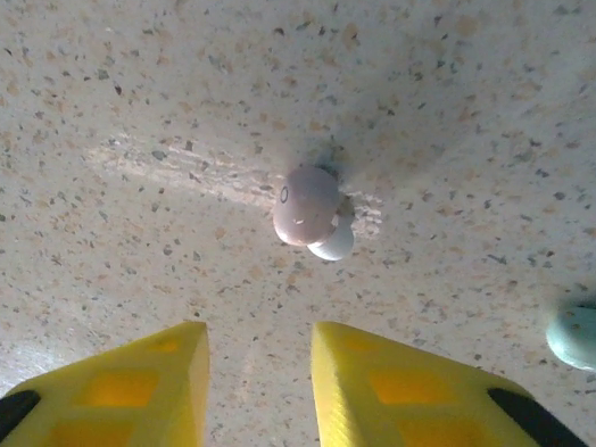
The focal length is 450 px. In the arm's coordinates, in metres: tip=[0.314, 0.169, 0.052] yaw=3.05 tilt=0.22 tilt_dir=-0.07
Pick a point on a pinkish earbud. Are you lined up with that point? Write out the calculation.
Pinkish earbud: pixel (306, 204)
Spot straight below the gripper: (290, 233)
Error right in the image ≈ 0.005 m
Error up in the image ≈ 0.015 m
Image right, in the arm's axes = (cos(yaw), sin(yaw)) = (cos(3.05), sin(3.05)) = (-0.996, 0.091)
Image up, in the arm's axes = (-sin(yaw), cos(yaw)) = (-0.091, -0.996)
Move = error right × image right + error up × image up = 0.005 × (-0.996, 0.091) + 0.015 × (-0.091, -0.996) = (-0.006, -0.014) m
Target = tip + move = (0.314, 0.169) + (-0.006, -0.014) = (0.308, 0.155) m
Distance to move = √((-0.006)² + (-0.014)²) = 0.015 m
Lined up (within 0.02 m)? 0.015 < 0.02, so yes
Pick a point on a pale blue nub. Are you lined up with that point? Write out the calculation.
Pale blue nub: pixel (584, 339)
Spot straight below the gripper: (290, 233)
Error right in the image ≈ 0.077 m
Error up in the image ≈ -0.016 m
Image right, in the arm's axes = (cos(yaw), sin(yaw)) = (cos(3.05), sin(3.05)) = (-0.996, 0.091)
Image up, in the arm's axes = (-sin(yaw), cos(yaw)) = (-0.091, -0.996)
Move = error right × image right + error up × image up = 0.077 × (-0.996, 0.091) + (-0.016) × (-0.091, -0.996) = (-0.075, 0.023) m
Target = tip + move = (0.314, 0.169) + (-0.075, 0.023) = (0.239, 0.192) m
Distance to move = √((-0.075)² + 0.023²) = 0.078 m
Lined up (within 0.02 m)? 0.078 ≥ 0.02, so no
